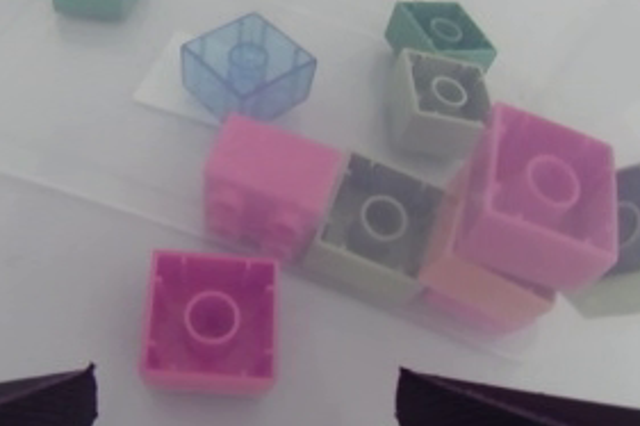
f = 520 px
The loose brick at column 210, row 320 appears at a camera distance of 128 millimeters.
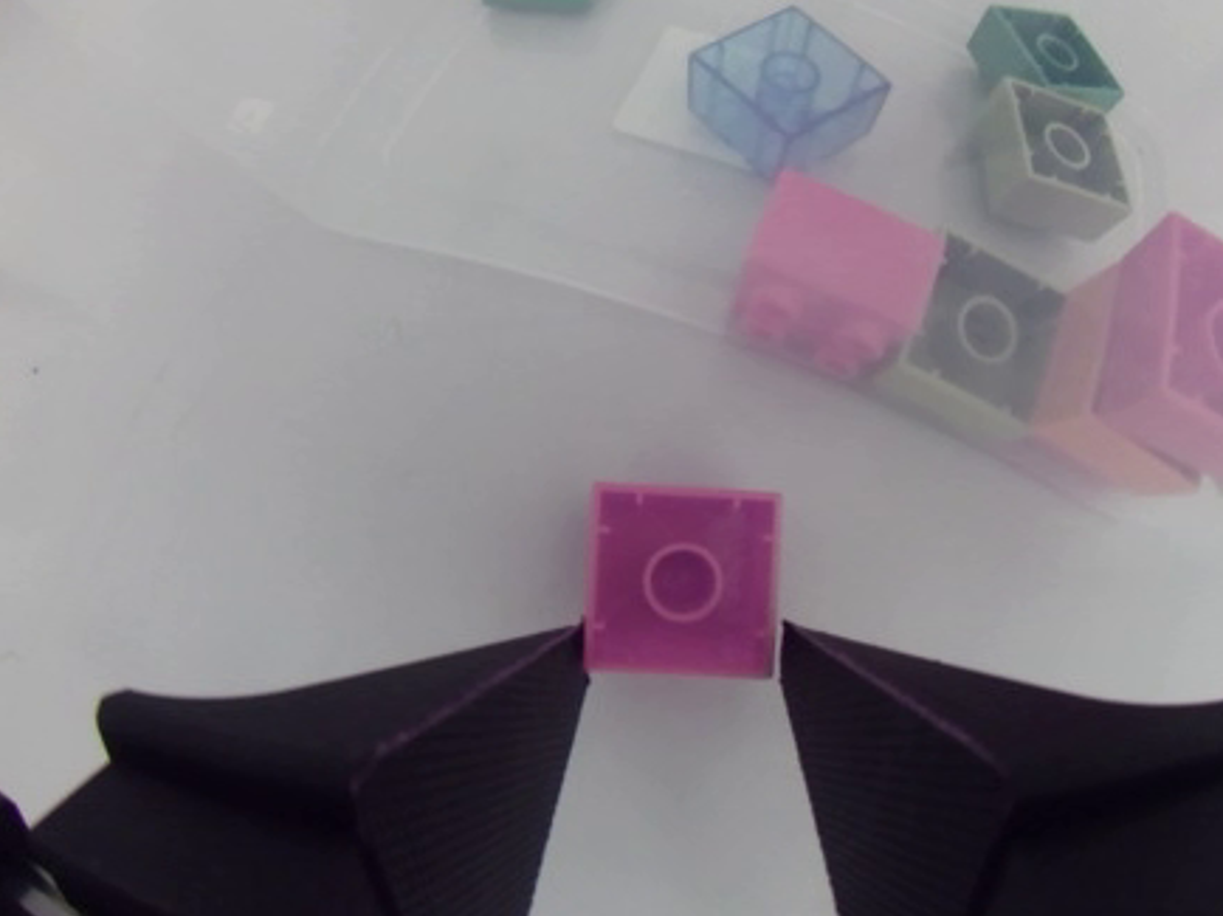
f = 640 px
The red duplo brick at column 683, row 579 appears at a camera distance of 127 millimeters.
